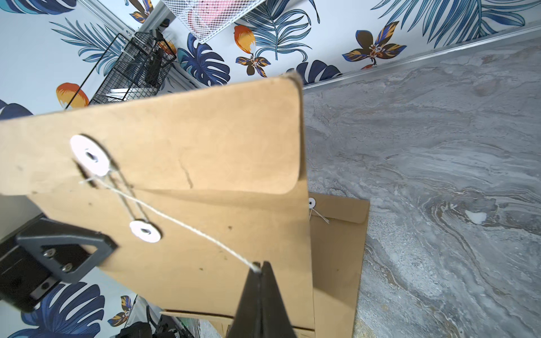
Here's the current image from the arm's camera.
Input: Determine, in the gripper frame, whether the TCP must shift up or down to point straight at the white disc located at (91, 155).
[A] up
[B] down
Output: A
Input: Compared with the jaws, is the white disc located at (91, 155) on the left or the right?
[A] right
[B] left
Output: B
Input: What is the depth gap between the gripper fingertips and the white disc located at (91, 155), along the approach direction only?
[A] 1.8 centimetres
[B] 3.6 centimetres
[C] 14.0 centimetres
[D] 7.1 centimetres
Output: B
